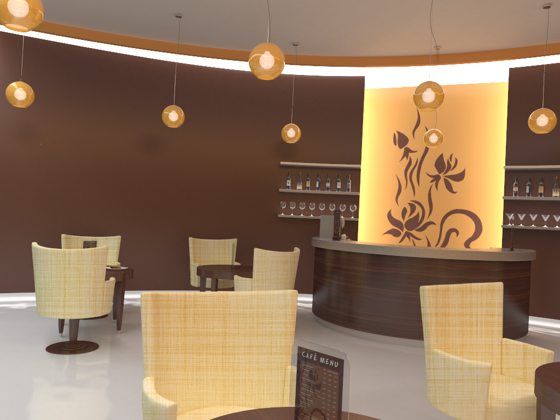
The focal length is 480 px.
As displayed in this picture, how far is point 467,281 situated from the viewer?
5.31m

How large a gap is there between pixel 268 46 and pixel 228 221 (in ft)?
14.9

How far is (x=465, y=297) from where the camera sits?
308cm

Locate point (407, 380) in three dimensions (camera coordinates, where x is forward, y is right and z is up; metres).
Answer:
(4.21, 1.11, -1.48)

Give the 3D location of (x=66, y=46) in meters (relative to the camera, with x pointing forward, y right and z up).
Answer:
(7.23, -3.18, 2.43)

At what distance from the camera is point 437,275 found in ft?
17.4

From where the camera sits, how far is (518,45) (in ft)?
22.9

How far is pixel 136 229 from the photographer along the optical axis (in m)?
7.65

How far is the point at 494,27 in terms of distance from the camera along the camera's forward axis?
252 inches

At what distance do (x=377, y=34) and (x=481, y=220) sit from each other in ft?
11.7

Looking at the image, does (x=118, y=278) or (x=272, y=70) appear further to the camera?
(x=118, y=278)

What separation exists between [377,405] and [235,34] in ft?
18.0

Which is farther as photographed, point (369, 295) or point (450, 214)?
point (450, 214)

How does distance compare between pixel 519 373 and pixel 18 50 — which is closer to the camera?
pixel 519 373

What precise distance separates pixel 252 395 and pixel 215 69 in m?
6.66

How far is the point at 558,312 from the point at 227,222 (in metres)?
5.14

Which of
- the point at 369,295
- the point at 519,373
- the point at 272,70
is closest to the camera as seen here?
the point at 519,373

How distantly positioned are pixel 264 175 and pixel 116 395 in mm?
5101

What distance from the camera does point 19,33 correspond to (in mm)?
7127

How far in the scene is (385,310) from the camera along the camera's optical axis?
215 inches

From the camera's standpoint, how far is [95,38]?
7.21 m

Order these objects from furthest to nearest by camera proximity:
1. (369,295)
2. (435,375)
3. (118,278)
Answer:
1. (369,295)
2. (118,278)
3. (435,375)

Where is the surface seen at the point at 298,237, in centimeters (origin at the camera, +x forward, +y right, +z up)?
(818, 32, -47)
